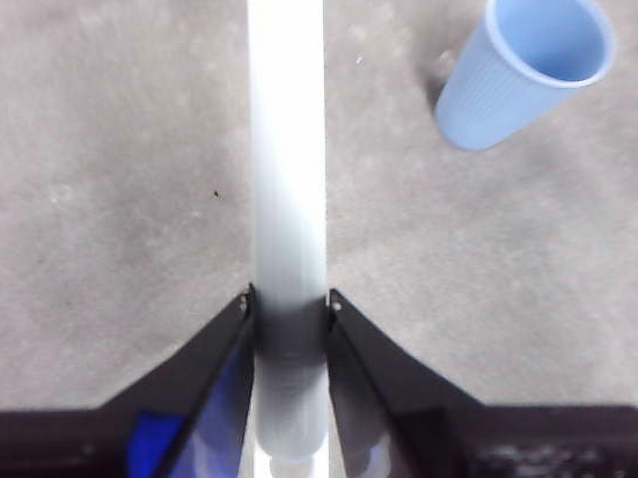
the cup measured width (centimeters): 7.5
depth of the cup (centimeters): 35.6
